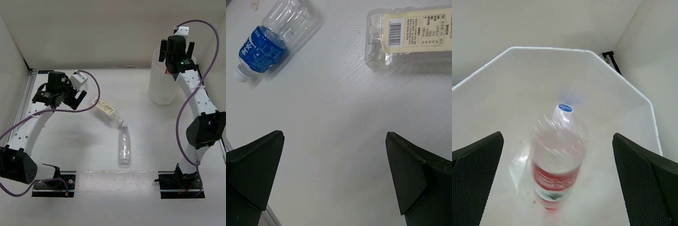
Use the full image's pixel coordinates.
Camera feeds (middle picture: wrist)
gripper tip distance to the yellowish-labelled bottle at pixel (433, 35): 7.3 inches
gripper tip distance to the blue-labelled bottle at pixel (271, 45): 10.1 inches
